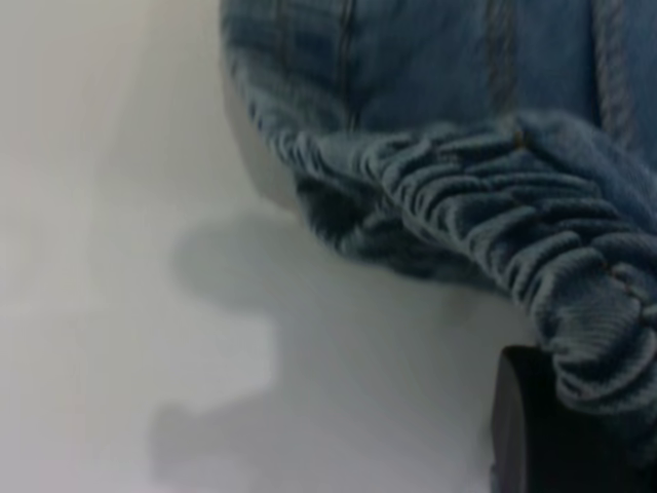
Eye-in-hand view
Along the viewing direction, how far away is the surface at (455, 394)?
The camera is 22.3 cm from the surface at (455, 394).

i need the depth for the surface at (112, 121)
Approximately 22.2 cm.

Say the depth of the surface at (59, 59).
The surface at (59, 59) sits about 22.1 cm away.

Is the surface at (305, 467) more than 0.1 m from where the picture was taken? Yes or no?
yes

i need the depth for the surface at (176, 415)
It's 21.7 cm away.

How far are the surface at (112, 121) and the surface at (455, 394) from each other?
15.4 cm

